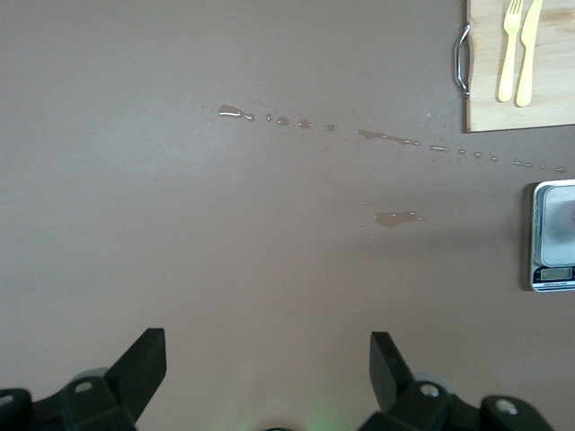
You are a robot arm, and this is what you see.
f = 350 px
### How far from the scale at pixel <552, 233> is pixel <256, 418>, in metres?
0.66 metres

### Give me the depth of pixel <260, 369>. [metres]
0.69 metres

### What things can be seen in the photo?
A wooden board with a metal handle, a yellow fork and knife, a scale, some spilled liquid and black gripper fingers are in view on a grey surface.

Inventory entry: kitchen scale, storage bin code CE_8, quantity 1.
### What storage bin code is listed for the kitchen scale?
The storage bin code listed is CE_8.

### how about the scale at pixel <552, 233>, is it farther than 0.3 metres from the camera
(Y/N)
Y

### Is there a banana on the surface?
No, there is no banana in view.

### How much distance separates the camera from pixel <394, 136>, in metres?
0.61 metres

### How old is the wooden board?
Can't tell from the photo.

